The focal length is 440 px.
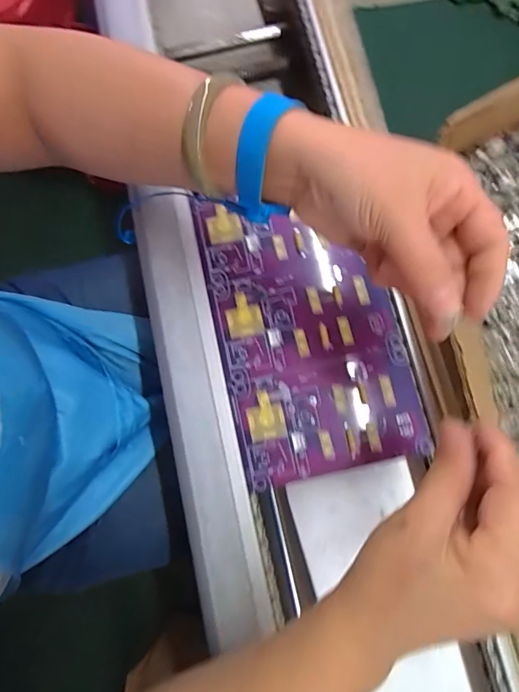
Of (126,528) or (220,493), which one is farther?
(126,528)

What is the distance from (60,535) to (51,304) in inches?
9.99

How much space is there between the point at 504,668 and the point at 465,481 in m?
0.197

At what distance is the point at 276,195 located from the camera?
0.847 feet

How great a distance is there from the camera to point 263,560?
32.6cm

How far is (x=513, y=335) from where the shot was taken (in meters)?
0.315

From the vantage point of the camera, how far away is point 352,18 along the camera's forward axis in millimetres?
412

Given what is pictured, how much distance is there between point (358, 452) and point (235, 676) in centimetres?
16.5

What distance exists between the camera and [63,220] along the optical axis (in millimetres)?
1244

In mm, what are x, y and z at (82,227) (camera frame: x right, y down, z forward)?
(-506, -339, 1261)

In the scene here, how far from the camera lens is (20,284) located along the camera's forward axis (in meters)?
0.545

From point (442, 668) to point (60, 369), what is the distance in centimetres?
42.8

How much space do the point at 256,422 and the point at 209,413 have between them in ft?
0.124

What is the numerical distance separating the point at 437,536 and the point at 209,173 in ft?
0.760

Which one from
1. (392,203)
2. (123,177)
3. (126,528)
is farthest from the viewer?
(126,528)

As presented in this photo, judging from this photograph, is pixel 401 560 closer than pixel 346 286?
Yes

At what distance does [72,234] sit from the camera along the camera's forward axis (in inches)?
48.71

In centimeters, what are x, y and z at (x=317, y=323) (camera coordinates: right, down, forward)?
(4.8, -1.8, 35.9)

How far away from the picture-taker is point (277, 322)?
361 mm

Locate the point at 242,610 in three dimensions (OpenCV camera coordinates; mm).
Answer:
(-12, 184, 307)

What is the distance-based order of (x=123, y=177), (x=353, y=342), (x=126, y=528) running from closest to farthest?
(x=123, y=177) < (x=353, y=342) < (x=126, y=528)

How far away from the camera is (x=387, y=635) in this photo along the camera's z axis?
20.7 cm

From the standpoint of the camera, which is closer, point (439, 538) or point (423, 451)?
point (439, 538)
